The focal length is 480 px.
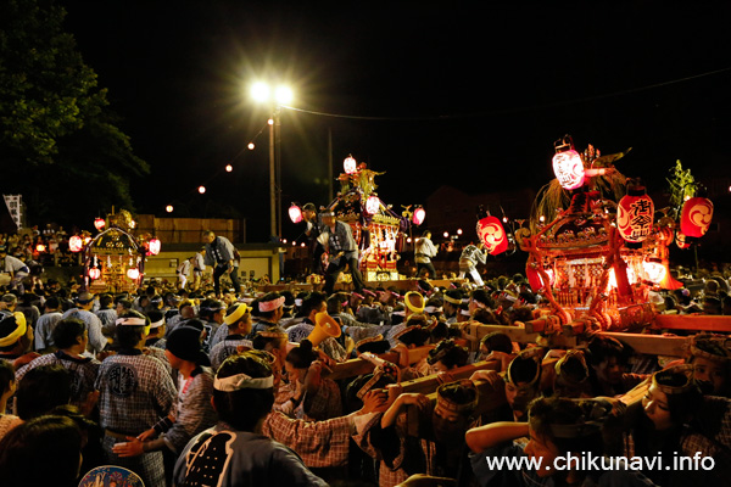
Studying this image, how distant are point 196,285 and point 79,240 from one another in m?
5.58

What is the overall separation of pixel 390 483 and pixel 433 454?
0.28 m

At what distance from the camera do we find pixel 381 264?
18688 millimetres

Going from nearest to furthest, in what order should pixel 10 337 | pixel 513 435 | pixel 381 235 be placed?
pixel 513 435 → pixel 10 337 → pixel 381 235

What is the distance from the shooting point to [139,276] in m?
19.3

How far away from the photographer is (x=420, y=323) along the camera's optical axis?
15.1ft

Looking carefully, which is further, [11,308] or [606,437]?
[11,308]

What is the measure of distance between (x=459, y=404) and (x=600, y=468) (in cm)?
69

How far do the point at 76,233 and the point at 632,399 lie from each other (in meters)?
22.2

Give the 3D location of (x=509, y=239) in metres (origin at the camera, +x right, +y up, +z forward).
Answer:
(3.11, 0.09, 10.42)

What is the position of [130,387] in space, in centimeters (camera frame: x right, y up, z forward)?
(-172, -106, 354)

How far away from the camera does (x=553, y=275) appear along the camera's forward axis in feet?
27.7

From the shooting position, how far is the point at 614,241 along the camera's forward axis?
7508 millimetres

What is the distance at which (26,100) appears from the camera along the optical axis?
1914 centimetres

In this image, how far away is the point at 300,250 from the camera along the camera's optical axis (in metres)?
35.8

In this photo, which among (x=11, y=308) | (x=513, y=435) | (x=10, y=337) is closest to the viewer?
(x=513, y=435)

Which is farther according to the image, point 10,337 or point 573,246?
point 573,246

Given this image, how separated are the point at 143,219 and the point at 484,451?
29.1 m

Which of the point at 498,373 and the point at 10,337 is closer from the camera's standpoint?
the point at 498,373

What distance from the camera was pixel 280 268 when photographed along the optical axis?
26.0 meters

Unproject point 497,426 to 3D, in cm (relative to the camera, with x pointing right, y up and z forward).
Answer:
(59, -82, 217)

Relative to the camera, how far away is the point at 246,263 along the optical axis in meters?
28.4

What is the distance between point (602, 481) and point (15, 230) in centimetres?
2415
